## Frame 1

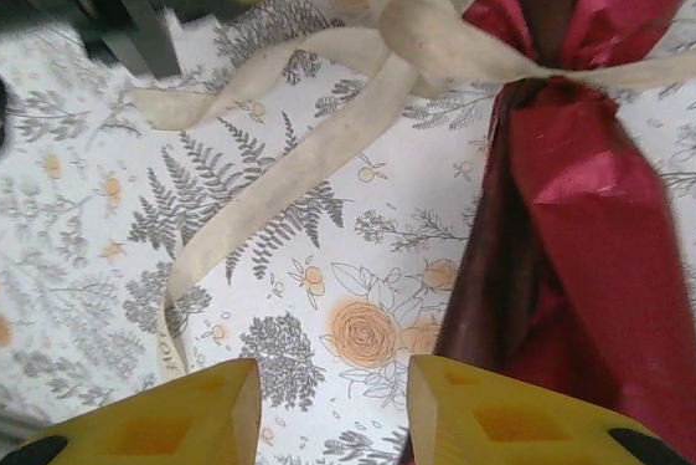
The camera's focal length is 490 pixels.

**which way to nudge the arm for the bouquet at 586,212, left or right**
Right

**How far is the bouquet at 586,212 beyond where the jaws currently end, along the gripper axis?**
Approximately 0.067 m

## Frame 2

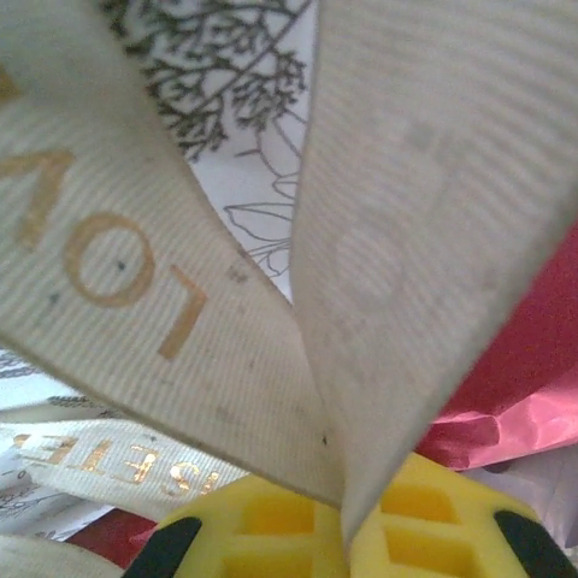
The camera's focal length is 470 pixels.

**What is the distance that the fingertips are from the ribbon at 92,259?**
Approximately 0.067 m

